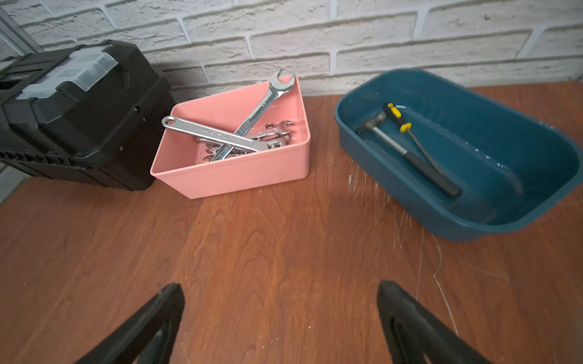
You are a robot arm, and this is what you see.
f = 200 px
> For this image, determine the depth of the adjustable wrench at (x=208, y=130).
35.7 cm
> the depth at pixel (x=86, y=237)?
36.2 cm
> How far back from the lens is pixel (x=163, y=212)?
36.1 cm
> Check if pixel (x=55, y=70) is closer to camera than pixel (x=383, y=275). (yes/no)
No
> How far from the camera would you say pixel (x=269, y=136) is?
40.3 cm
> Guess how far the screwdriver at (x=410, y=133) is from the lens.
32.8 cm
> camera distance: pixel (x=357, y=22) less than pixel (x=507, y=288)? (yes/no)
No
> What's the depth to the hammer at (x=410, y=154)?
30.5 cm
